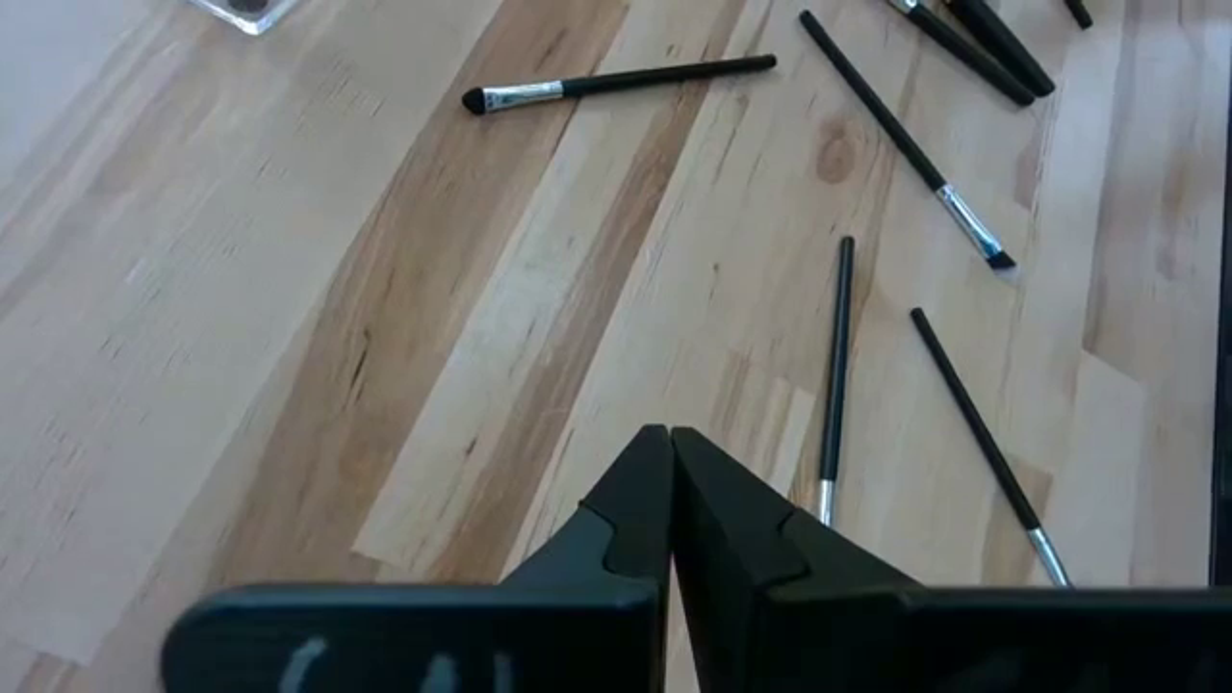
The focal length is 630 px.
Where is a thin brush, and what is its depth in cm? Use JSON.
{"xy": [1003, 472], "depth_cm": 26.4}
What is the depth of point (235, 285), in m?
0.186
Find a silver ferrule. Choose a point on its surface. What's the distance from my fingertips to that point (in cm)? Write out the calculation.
Where the fingertips would meet: pixel (678, 461), depth ≈ 11.0 cm
Silver ferrule: pixel (976, 231), depth ≈ 28.9 cm
Ahead = object depth − fingertip depth = 28.9 − 11.0 = 17.9 cm
Right of the fingertips ≈ 15.7 cm
Down from the fingertips ≈ -7.5 cm
Distance = √(ahead² + right² + down²) = √(17.9² + 15.7² + (-7.5)²) = 25.0 cm
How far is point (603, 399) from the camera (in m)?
0.216
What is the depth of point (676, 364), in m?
0.228
